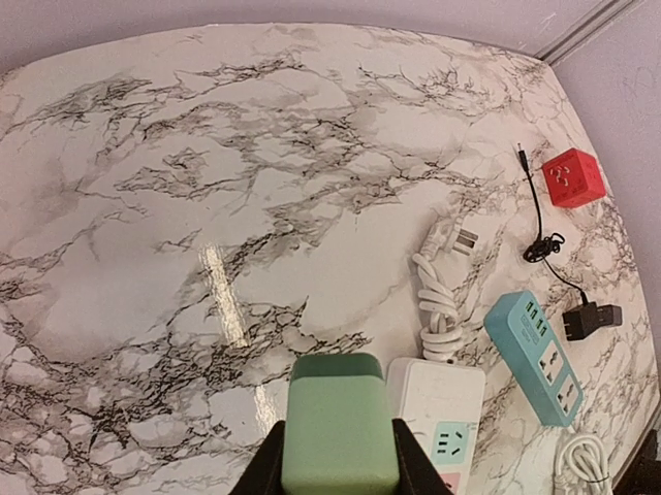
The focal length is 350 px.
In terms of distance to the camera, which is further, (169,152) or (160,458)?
(169,152)

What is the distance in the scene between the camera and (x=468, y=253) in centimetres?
28.8

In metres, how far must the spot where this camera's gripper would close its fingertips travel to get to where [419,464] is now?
0.032

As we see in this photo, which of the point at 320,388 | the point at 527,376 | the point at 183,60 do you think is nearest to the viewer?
the point at 320,388

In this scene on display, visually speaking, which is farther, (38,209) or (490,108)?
(490,108)

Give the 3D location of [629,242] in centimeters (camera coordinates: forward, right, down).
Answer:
(47.8, 52.8, -2.1)

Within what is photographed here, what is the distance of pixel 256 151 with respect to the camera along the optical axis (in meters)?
0.261

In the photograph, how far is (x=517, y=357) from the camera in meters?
0.282

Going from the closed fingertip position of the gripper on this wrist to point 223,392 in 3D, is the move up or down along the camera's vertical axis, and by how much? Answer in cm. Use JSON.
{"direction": "down", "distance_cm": 3.8}

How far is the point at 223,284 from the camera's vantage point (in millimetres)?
229

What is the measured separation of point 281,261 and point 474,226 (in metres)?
0.194

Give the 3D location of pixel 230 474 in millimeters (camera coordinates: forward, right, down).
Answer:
(196, -72, 149)

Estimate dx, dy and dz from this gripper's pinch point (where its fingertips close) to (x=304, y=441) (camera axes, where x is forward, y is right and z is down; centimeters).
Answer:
(-2.3, -0.8, -1.1)

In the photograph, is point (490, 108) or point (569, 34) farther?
point (569, 34)

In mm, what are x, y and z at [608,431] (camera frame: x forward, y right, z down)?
(350, 389, 254)

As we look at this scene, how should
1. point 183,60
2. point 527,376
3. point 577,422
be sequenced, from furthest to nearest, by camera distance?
point 577,422 → point 527,376 → point 183,60

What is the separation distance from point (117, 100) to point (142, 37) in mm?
79

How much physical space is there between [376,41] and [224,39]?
0.171m

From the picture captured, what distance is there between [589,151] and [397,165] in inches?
17.44

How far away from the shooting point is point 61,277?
0.187m

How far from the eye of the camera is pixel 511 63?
1.495 feet

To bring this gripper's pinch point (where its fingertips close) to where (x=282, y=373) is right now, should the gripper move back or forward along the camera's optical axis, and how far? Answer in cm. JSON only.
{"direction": "forward", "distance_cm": 13.5}

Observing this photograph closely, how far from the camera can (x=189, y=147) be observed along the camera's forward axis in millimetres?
242

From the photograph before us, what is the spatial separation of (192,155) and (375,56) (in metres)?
0.228

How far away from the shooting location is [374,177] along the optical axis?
11.60 inches

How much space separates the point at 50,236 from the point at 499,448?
420 mm

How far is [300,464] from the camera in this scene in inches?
2.54
